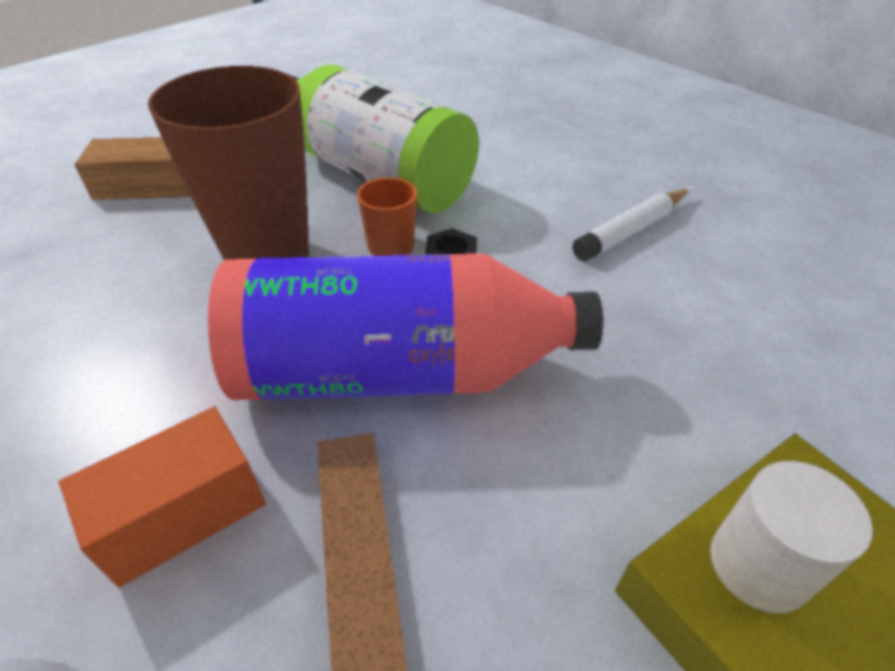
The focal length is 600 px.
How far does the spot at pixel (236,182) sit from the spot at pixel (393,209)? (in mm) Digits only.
92
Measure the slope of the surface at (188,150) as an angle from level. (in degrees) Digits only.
85
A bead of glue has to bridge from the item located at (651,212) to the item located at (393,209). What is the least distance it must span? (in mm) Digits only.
104
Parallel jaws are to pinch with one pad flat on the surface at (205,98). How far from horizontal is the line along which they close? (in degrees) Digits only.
5
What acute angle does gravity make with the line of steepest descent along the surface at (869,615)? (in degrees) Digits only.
90
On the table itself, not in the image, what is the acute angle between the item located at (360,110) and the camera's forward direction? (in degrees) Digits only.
50
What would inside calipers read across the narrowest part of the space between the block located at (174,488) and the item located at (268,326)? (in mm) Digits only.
13
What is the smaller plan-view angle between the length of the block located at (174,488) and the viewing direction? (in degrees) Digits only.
54
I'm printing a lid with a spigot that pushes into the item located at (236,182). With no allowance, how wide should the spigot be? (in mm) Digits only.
74
